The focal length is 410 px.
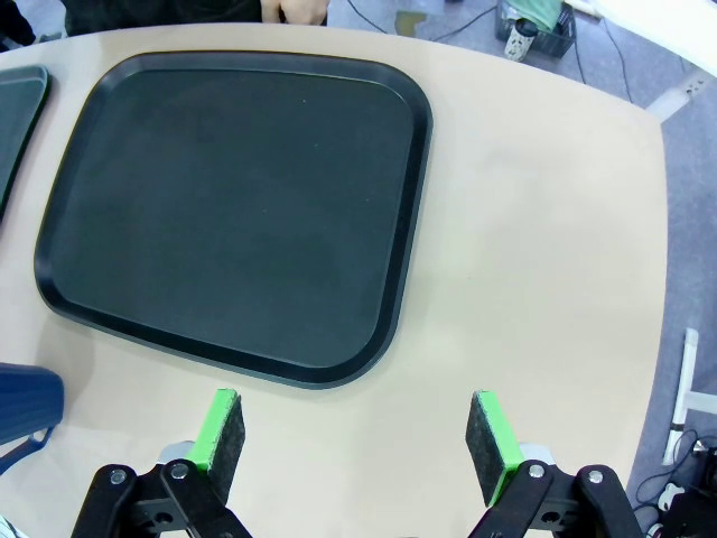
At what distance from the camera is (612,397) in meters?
0.286

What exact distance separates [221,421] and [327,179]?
23.4 centimetres

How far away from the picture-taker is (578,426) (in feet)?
0.932

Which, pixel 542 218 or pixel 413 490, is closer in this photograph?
pixel 413 490

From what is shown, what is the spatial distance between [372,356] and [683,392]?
53.54 inches

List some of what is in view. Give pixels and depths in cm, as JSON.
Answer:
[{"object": "blue mug", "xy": [24, 410], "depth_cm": 23.9}]

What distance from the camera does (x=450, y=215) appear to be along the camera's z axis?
31.0 centimetres

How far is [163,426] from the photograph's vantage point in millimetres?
294

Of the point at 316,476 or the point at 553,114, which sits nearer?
the point at 316,476

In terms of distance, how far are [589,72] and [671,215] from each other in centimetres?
61.7

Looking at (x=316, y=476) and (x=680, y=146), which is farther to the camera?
(x=680, y=146)

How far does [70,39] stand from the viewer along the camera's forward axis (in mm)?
356

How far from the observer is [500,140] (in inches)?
12.47

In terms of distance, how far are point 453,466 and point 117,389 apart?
0.286 metres

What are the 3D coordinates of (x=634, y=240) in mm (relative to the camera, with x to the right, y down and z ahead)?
(244, -34, 302)

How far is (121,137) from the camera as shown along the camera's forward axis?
1.070ft

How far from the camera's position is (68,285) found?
30.9 cm

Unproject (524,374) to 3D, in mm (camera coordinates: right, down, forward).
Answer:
(128, 74, 292)
